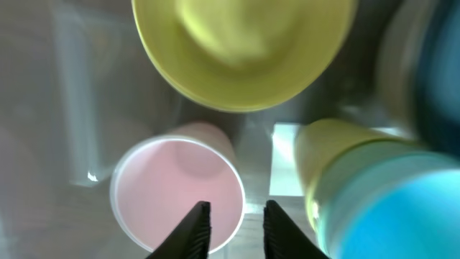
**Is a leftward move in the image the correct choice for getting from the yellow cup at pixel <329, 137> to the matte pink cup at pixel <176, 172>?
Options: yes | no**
yes

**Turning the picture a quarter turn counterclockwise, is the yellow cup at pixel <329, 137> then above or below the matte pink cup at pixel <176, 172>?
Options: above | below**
above

